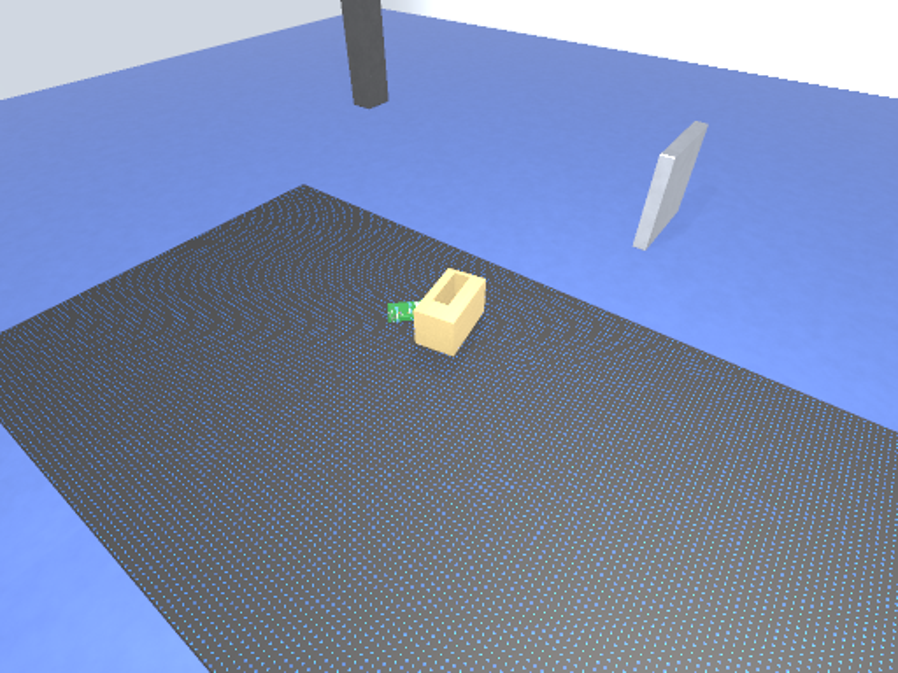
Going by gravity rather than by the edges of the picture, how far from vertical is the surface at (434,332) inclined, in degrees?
Approx. 0 degrees.
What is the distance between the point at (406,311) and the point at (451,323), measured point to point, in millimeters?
Approx. 140 millimeters.
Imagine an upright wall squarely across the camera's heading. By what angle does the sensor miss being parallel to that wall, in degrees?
Approx. 44 degrees.
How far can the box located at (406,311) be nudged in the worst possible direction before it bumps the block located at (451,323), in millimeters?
Approx. 13 millimeters.
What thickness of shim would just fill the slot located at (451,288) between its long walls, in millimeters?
Approx. 28 millimeters.
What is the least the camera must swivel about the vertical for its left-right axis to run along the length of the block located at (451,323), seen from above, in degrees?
Approx. 64 degrees.
